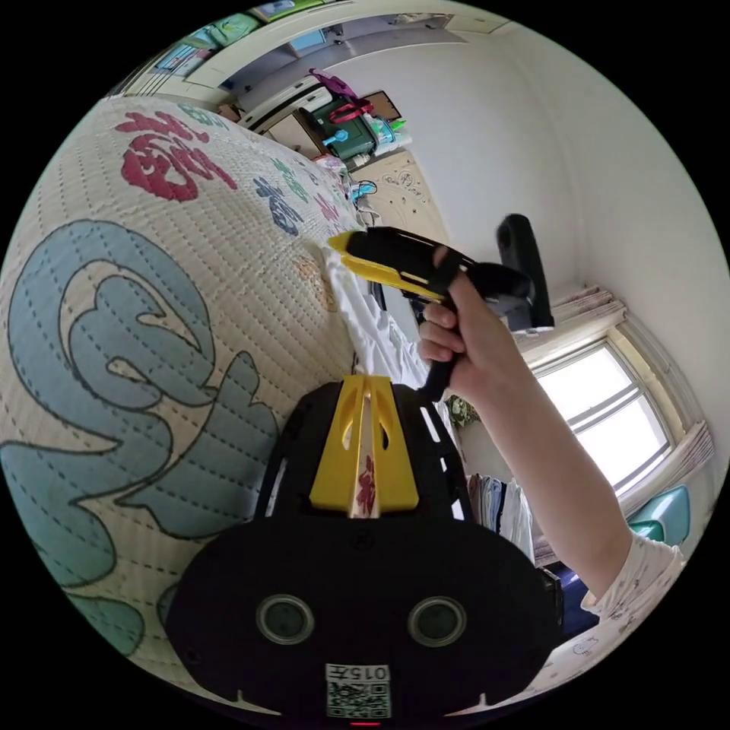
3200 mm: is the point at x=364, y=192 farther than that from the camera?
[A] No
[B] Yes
[A]
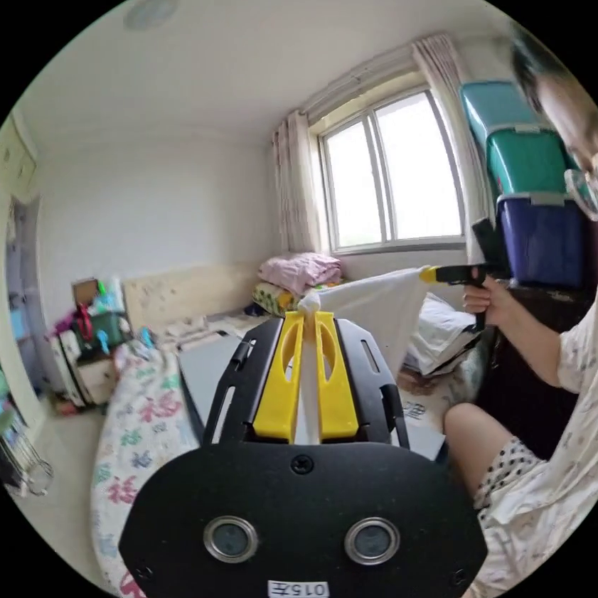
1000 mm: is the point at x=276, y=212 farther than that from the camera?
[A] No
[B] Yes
[B]
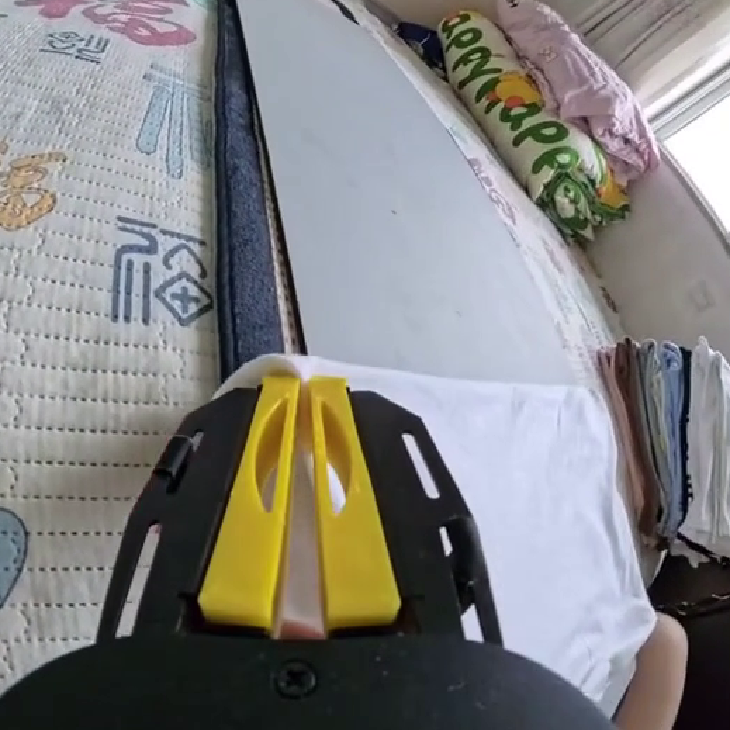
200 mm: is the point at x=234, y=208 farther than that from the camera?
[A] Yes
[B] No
[A]
